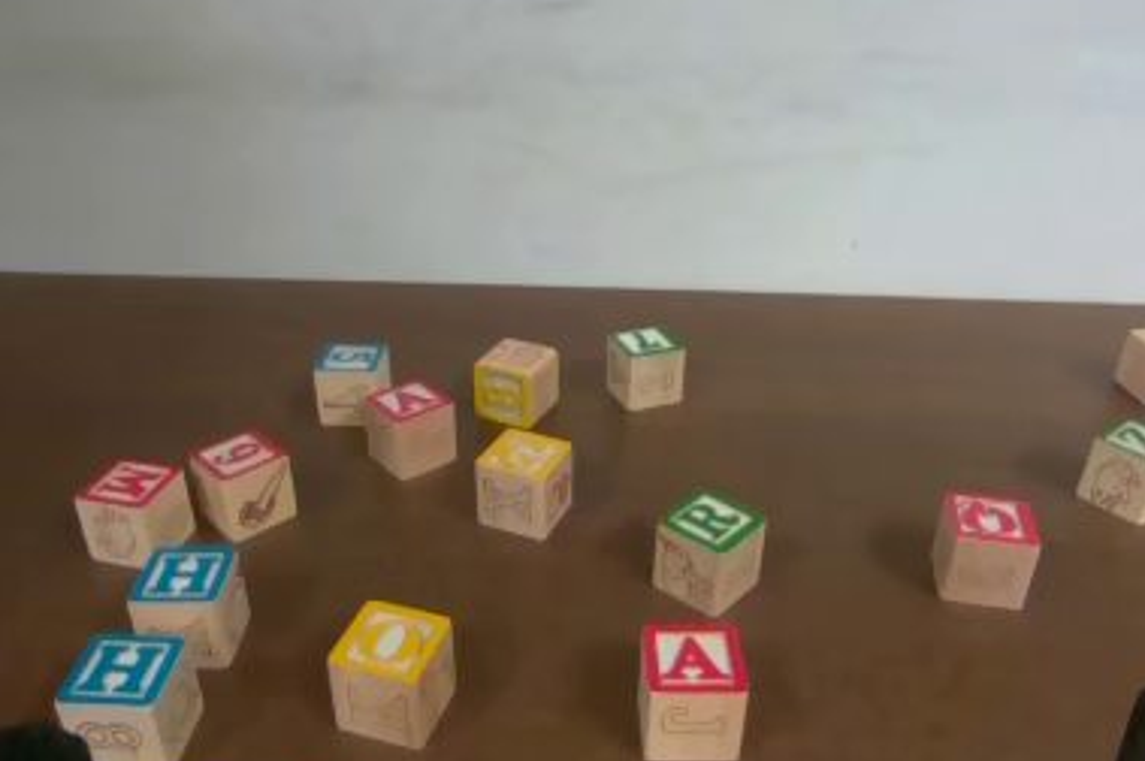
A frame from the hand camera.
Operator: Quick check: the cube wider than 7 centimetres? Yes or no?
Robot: no
